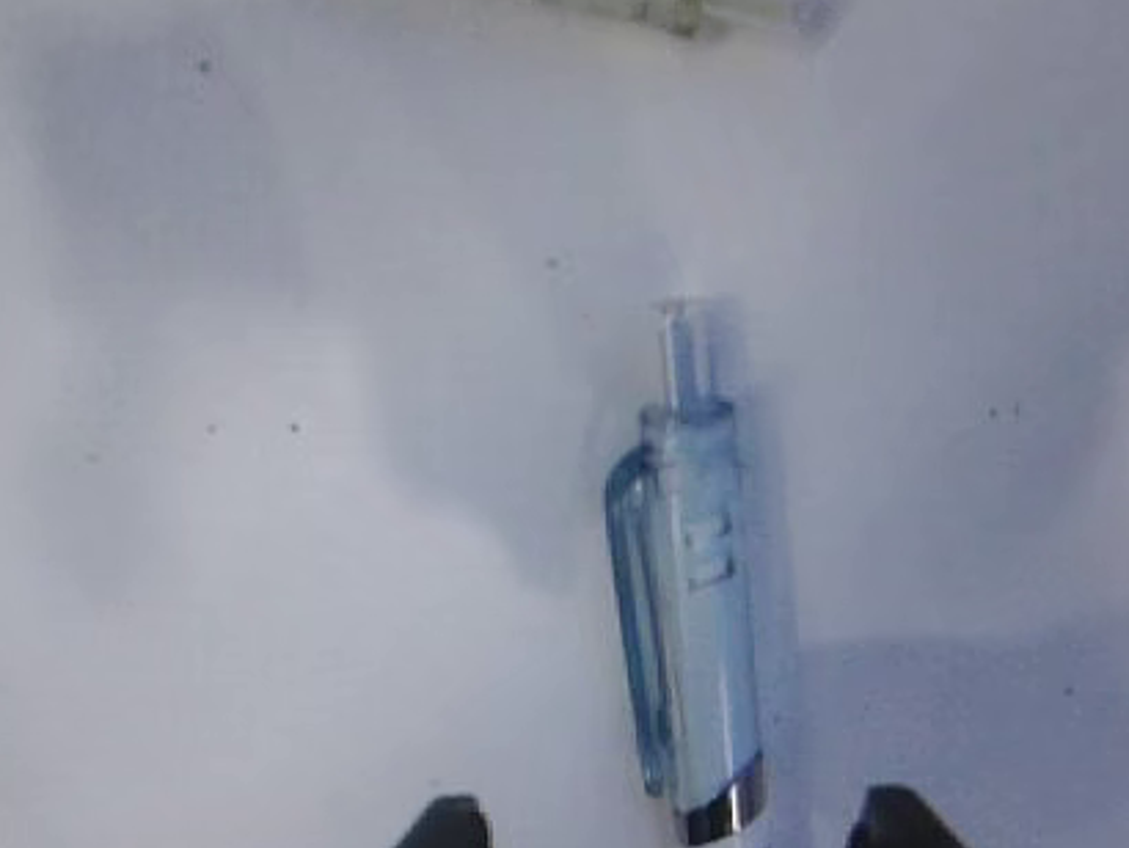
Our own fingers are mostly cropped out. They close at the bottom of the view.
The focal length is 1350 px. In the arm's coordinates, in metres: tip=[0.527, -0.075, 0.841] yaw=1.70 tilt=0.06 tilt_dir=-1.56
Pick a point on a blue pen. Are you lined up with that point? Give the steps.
Blue pen: at (703, 783)
Going straight down, the gripper lands at: (670, 646)
Offset right in the image ~ 0.004 m
Offset up in the image ~ -0.018 m
Image right, in the arm's axes = (cos(yaw), sin(yaw)) = (cos(1.70), sin(1.70)) = (-0.129, 0.992)
Image up, in the arm's axes = (-sin(yaw), cos(yaw)) = (-0.992, -0.129)
Move = offset right * image right + offset up * image up = 0.004 * (-0.129, 0.992) + (-0.018) * (-0.992, -0.129) = (0.017, 0.006) m
Goal = tip + move = (0.527, -0.075) + (0.017, 0.006) = (0.544, -0.069) m
Distance to move = sqrt(0.017**2 + 0.006**2) = 0.018 m
Lined up (within 0.02 m)? 0.018 < 0.02, so yes
